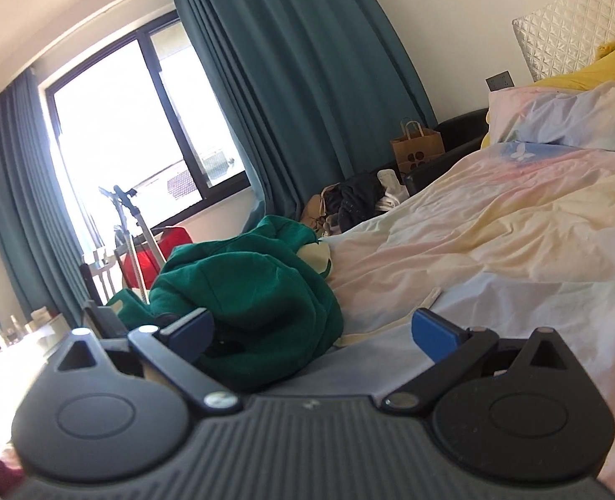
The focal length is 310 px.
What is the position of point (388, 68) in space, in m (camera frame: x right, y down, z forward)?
(0.549, -1.218, 1.792)

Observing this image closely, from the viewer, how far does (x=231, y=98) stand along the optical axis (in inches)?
61.64

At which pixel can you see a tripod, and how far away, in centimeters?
(131,247), 115.9 centimeters

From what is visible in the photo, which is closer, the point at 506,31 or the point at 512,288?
the point at 512,288

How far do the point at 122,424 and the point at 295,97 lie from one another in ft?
6.102

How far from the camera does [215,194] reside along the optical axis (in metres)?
1.831

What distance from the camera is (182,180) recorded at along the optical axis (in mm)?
1838

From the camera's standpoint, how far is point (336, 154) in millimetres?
1772

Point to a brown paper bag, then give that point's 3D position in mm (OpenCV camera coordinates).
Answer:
(416, 149), at (604, -548, 1579)

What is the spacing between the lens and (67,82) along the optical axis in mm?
1526

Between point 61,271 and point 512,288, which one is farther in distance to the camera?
point 61,271

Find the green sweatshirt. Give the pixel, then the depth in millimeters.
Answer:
(249, 287), 354 millimeters

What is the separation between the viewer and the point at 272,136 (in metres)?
1.666

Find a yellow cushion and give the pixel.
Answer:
[592, 70]

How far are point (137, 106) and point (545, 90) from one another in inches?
86.24

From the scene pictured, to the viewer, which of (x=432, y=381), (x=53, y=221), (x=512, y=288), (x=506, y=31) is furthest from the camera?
(x=53, y=221)

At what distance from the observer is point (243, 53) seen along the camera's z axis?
5.046 ft

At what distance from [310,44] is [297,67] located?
209 millimetres

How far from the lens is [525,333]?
203 millimetres

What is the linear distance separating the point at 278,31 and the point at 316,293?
6.082 ft

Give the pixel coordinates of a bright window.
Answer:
[141,124]

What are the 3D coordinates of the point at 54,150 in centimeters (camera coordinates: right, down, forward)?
(-169.5, -63.3, 148.0)

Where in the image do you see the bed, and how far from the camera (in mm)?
(517, 229), 366 mm
